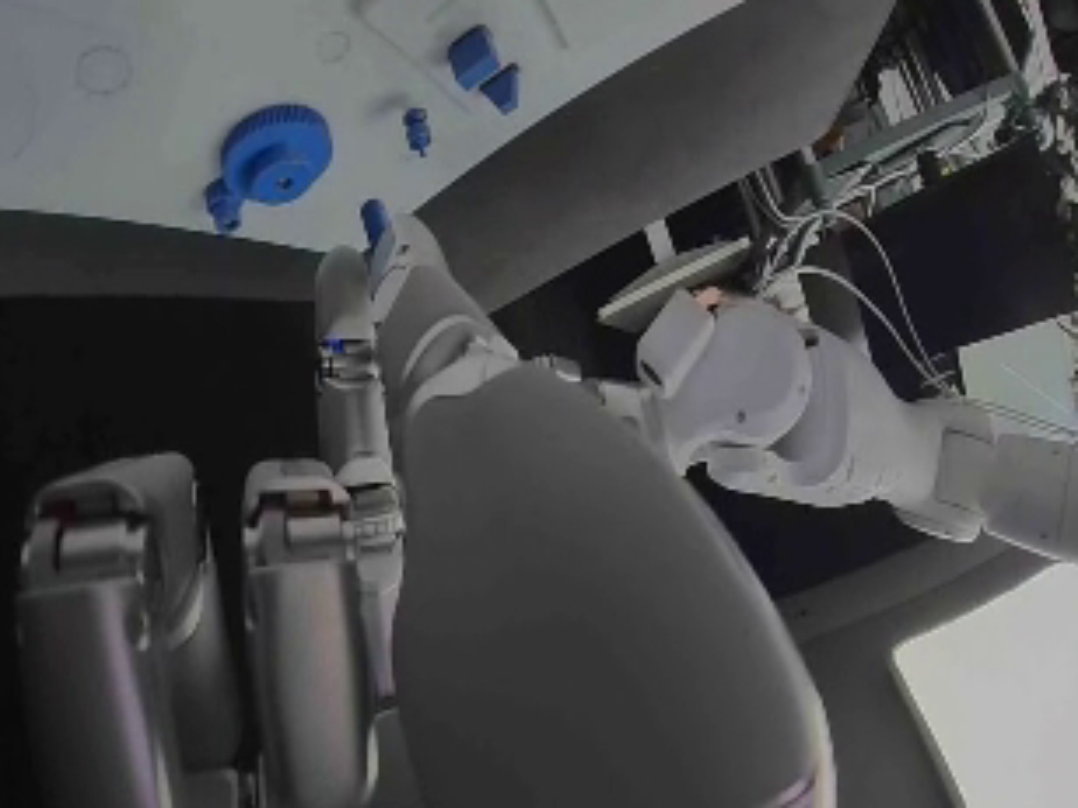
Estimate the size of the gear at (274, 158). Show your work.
Physical span ~ 4.6 cm
Endpoints: (274, 106), (274, 204)
Span in pixels = 204 - 106 = 98 px
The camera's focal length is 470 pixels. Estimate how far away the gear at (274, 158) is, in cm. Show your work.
Depth = focal length * physical span / span in pixels = 470 * 4.6 / 98 = 22.1 cm
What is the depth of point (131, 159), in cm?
17.0
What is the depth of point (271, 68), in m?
0.176
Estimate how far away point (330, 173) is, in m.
0.269
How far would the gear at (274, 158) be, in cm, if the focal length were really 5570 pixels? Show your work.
Depth = focal length * physical span / span in pixels = 5570 * 4.6 / 98 = 261.4 cm
